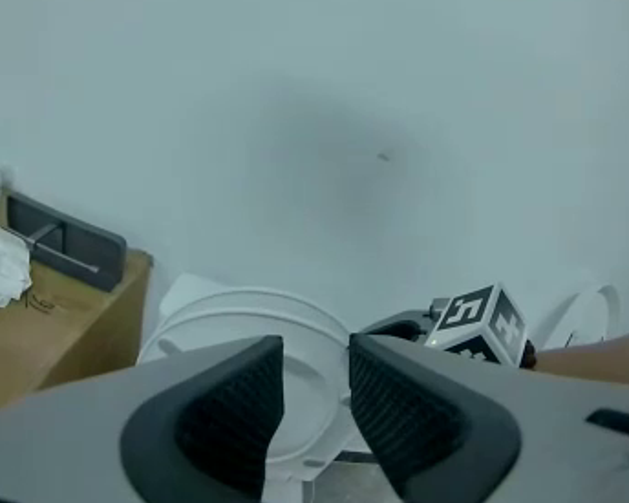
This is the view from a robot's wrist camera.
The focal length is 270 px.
Q: I need to know: is the surface at (319, 17) nearer the camera than the surface at (315, 266) is?
A: Yes.
Q: need distance the surface at (439, 83) to the surface at (319, 48)
A: About 26.8cm, straight-line.
Q: Say whether the surface at (300, 205) is located less than 40cm from the camera that shot this.
A: No.
Q: Report the depth value at the surface at (439, 83).
A: 48.7cm.
Q: Could you tell me how far apart the surface at (319, 17) and the surface at (315, 266) really are?
A: I'd say 53.9cm.
Q: I need to know which of the surface at (152, 302) and the surface at (399, 374) is farther from the camera.
A: I'd go with the surface at (152, 302).
Q: Checking: how far is the surface at (319, 48) from my camera right now?
A: Looks like 45.6cm.
Q: From the surface at (300, 205), how far is the surface at (399, 374)?
A: Roughly 51.9cm in a straight line.
